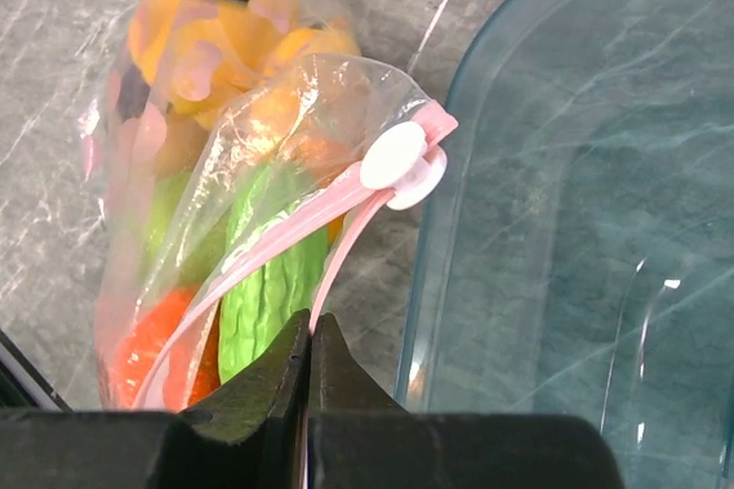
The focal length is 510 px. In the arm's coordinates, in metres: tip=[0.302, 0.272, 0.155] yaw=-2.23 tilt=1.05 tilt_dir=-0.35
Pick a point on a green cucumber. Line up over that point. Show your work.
Green cucumber: at (259, 306)
Spot straight below the gripper: (447, 317)
Gap right in the image ~ -0.029 m
Gap up in the image ~ 0.004 m
Image right, in the arm's axes = (cos(yaw), sin(yaw)) = (cos(-2.23), sin(-2.23)) = (-0.612, -0.790)
Image up, in the arm's axes = (-sin(yaw), cos(yaw)) = (0.790, -0.612)
Move = gap right * image right + gap up * image up = -0.029 * (-0.612, -0.790) + 0.004 * (0.790, -0.612) = (0.021, 0.020) m
Goal = tip + move = (0.302, 0.272) + (0.021, 0.020) = (0.323, 0.292) m
Length of the move = sqrt(0.021**2 + 0.020**2) = 0.029 m
Lined up before the move (within 0.02 m)? 0.029 >= 0.02, so no
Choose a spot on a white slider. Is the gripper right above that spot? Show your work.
White slider: at (396, 164)
Spot straight below the gripper: (447, 317)
Gap right in the image ~ 0.033 m (measured parallel to the ground, though from here the point appears left of the landing spot)
Gap up in the image ~ 0.039 m
Image right, in the arm's axes = (cos(yaw), sin(yaw)) = (cos(-2.23), sin(-2.23)) = (-0.612, -0.790)
Image up, in the arm's axes = (-sin(yaw), cos(yaw)) = (0.790, -0.612)
Move = gap right * image right + gap up * image up = 0.033 * (-0.612, -0.790) + 0.039 * (0.790, -0.612) = (0.011, -0.050) m
Goal = tip + move = (0.302, 0.272) + (0.011, -0.050) = (0.313, 0.222) m
Length of the move = sqrt(0.011**2 + (-0.050)**2) = 0.051 m
Lined up (within 0.02 m)? 0.051 >= 0.02, so no
